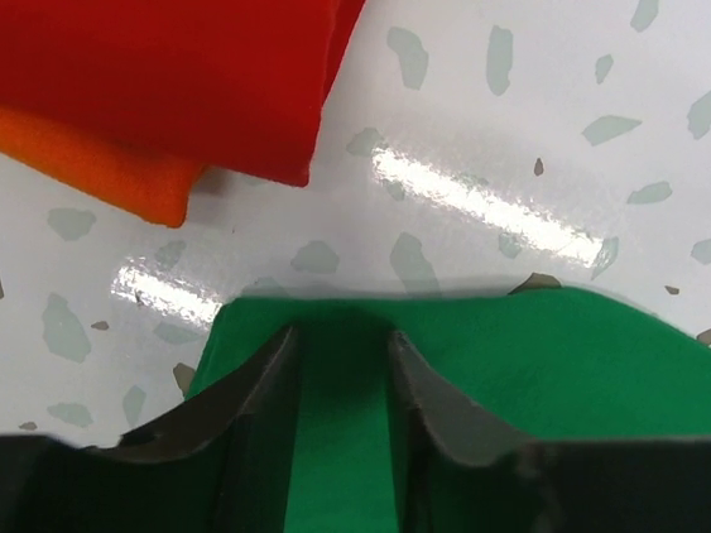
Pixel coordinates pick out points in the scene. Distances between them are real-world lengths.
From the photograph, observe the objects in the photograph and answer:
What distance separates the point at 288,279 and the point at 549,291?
0.09 m

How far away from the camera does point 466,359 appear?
16.2 cm

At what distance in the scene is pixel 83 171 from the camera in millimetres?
119

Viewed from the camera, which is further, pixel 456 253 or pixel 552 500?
pixel 456 253

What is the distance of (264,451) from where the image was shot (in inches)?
3.89

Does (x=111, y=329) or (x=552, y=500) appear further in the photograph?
(x=111, y=329)

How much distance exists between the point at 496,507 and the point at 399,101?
0.401 feet

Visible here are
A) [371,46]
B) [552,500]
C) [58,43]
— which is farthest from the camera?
[371,46]

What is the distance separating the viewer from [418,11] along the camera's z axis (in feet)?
0.46

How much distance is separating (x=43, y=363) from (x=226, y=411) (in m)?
0.10

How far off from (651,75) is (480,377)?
0.11 meters

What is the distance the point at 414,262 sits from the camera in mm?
155

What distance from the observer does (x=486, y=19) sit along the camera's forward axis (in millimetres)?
141

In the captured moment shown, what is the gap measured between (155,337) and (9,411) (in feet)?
0.17

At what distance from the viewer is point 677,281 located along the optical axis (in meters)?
0.16

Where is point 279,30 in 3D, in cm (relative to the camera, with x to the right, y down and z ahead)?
(-1.5, -4.8, 9.9)

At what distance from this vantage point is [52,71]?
10.0 centimetres

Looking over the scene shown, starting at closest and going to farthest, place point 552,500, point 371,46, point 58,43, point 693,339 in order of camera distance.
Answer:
1. point 552,500
2. point 58,43
3. point 371,46
4. point 693,339

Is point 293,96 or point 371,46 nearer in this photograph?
point 293,96

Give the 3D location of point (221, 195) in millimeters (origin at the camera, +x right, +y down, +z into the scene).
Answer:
(-40, -21, 148)

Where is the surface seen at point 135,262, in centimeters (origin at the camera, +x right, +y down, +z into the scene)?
(-6.7, -0.1, 15.1)

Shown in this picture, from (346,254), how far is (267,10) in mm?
75

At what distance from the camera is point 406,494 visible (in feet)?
0.32
